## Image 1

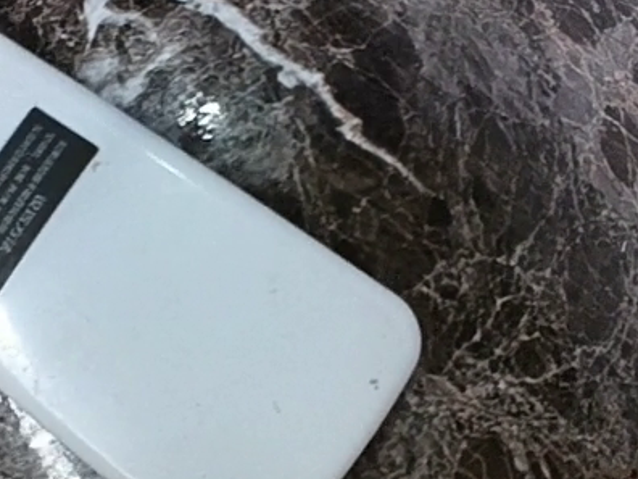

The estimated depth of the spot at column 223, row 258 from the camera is 8.8 centimetres.
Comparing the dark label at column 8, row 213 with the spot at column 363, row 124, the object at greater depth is the spot at column 363, row 124.
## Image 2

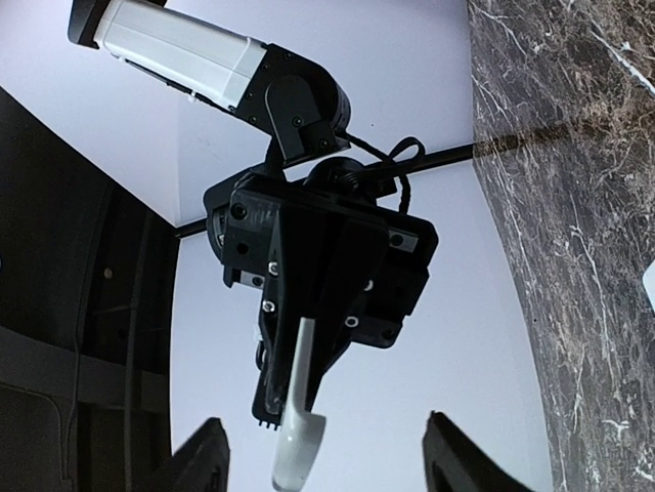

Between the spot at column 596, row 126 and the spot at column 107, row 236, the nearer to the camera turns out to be the spot at column 596, row 126.
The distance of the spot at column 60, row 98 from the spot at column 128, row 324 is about 212.0 centimetres.
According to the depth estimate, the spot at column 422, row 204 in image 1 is 11.2 centimetres from the camera.
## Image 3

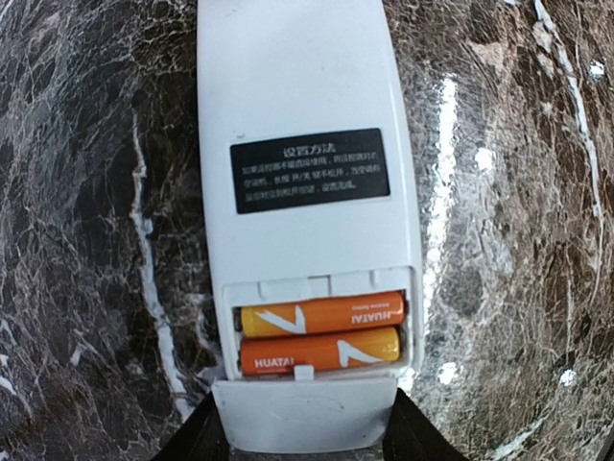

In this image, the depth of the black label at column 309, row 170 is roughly 7.6 centimetres.
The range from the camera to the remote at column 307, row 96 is 7.5 centimetres.
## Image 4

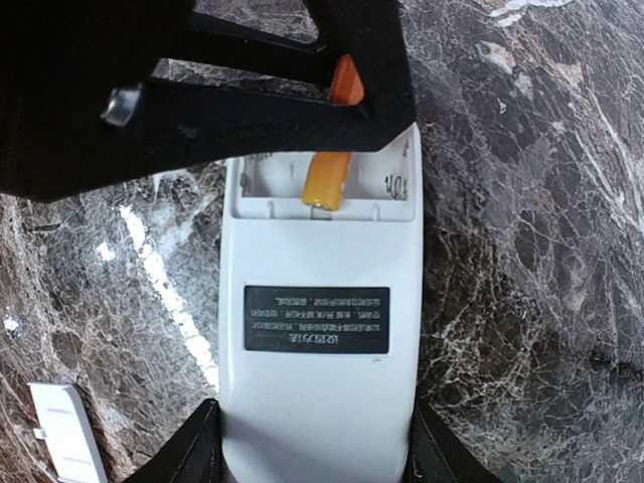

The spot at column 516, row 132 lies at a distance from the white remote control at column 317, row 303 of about 9.0 centimetres.
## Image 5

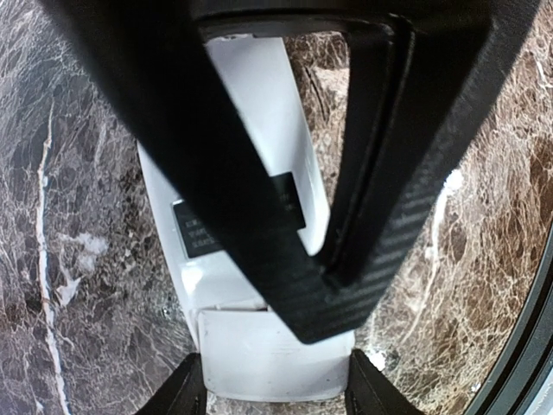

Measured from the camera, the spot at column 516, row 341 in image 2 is 65.8 centimetres away.
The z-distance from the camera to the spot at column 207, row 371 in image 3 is 9.6 centimetres.
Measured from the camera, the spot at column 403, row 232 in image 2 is 16.4 centimetres away.
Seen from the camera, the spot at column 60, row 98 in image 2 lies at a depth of 60.3 centimetres.
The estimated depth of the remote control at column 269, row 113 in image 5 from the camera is 9.5 centimetres.
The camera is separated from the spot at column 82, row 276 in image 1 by 8.5 centimetres.
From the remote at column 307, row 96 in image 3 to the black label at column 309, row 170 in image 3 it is 1.8 centimetres.
